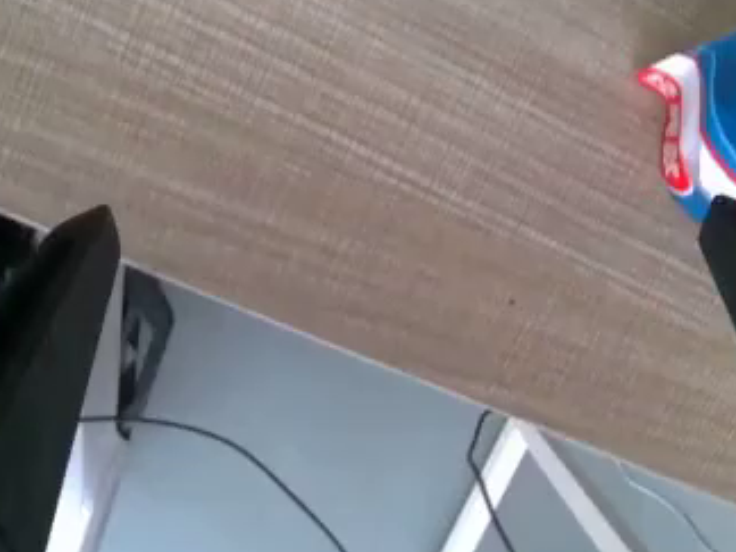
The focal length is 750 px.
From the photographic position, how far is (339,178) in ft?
0.832

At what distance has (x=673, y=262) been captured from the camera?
11.43 inches

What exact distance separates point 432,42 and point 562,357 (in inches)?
5.13

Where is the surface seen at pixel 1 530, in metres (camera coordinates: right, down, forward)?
(-0.040, 0.028, 0.079)

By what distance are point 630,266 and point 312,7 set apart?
0.501 feet

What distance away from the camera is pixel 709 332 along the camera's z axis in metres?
0.304

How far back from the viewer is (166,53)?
23.1cm

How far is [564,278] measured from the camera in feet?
0.926

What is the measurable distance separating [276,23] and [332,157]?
4.7 centimetres

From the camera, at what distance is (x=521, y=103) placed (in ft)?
0.847

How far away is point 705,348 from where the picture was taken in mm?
306

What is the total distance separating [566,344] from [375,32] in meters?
0.138

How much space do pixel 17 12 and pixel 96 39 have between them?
24 mm

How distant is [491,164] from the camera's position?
0.263 m

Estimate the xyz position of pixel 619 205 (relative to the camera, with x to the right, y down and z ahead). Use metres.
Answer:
(0.093, -0.026, 0.277)

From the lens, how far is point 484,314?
28.0 centimetres

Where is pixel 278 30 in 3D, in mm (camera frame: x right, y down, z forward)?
(-29, -79, 235)
